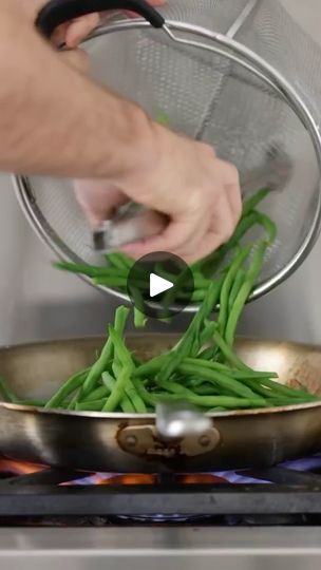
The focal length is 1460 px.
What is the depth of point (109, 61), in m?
1.592
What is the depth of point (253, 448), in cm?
126.5
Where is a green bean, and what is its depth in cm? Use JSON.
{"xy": [213, 398], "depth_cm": 134.5}
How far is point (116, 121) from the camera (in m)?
1.242
